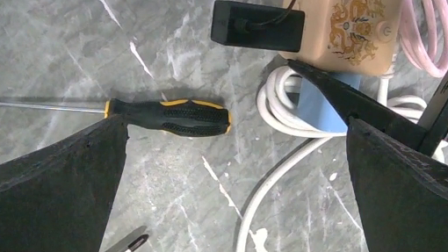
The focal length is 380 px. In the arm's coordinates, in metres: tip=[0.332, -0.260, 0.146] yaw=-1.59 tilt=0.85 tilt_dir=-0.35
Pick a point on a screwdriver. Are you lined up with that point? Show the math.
Screwdriver: at (188, 117)
Going straight down, the gripper lands at: (178, 86)
Offset right in the image ≈ 0.003 m
Offset up in the image ≈ -0.018 m
Image right, in the arm's axes = (cos(yaw), sin(yaw)) = (cos(-1.59), sin(-1.59)) = (-0.019, -1.000)
Image up, in the arm's axes = (-sin(yaw), cos(yaw)) = (1.000, -0.019)
Move = offset right * image right + offset up * image up = 0.003 * (-0.019, -1.000) + (-0.018) * (1.000, -0.019) = (-0.018, -0.003) m
New position = tip + move = (0.332, -0.260) + (-0.018, -0.003) = (0.314, -0.263) m
Length of the move = sqrt((-0.018)^2 + (-0.003)^2) = 0.018 m
Lined up (within 0.02 m)? 0.018 < 0.02, so yes
